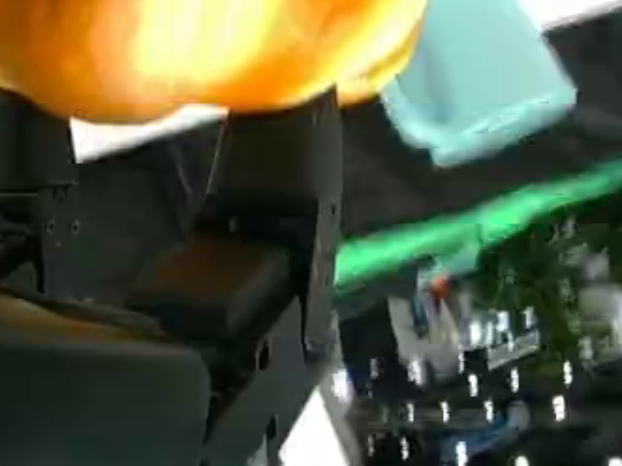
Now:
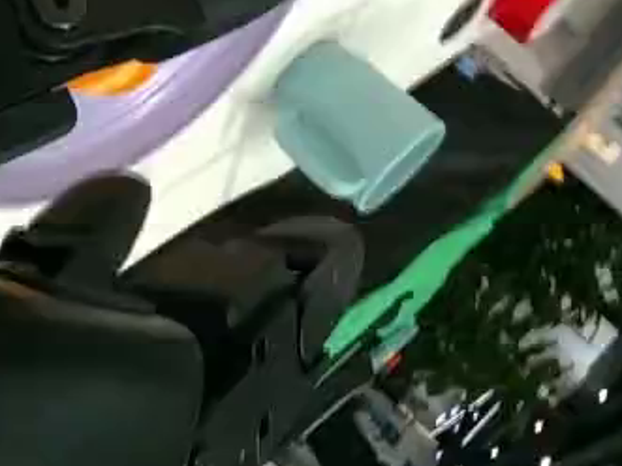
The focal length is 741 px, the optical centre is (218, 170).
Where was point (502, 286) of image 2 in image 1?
[586, 235]
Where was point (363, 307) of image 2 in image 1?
[420, 228]
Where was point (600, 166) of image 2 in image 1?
out of view
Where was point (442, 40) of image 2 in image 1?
out of view
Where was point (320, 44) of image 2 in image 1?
out of view
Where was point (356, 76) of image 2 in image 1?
out of view
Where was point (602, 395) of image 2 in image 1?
out of view
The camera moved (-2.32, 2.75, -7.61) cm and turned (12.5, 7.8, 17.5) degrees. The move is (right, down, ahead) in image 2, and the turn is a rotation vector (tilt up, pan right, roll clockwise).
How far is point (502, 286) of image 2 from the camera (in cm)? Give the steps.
Same point in image 1: (586, 235)
Lens distortion: small
Corrected for the turn = (586, 235) rotated by (-12.5, -7.8, -17.5) degrees = (503, 295)
Shift in y = 295 - 286 = 9 px, too small to triangulate
Depth by eye ≈ 440.5 cm
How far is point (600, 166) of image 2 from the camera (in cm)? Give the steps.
Same point in image 1: out of view, so can't triangulate
Depth by eye ≈ 252.5 cm
